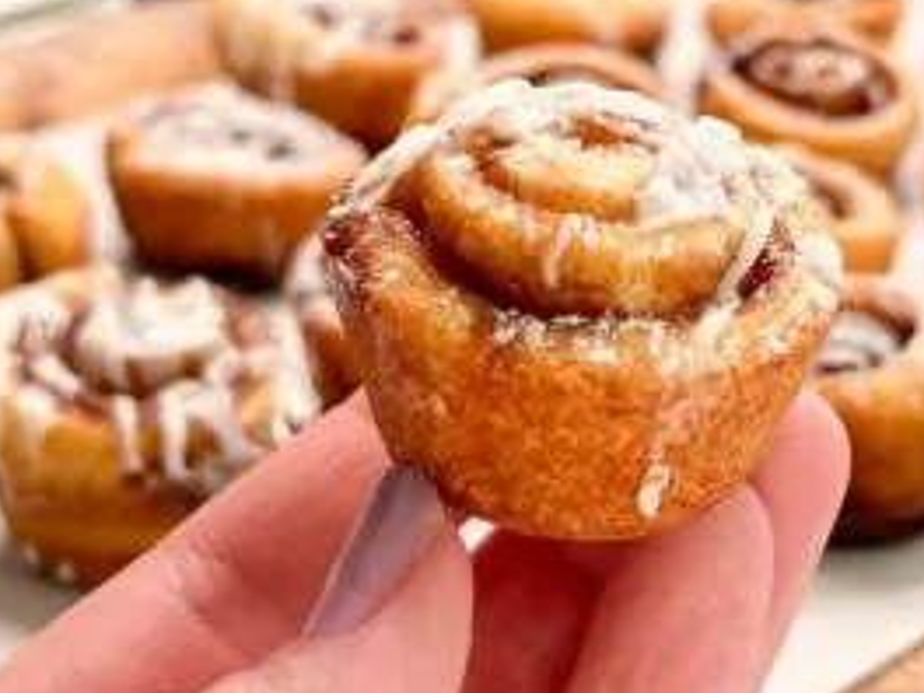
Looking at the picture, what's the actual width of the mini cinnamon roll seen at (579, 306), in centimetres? 4.5
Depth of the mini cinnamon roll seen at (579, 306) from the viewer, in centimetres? 33.6
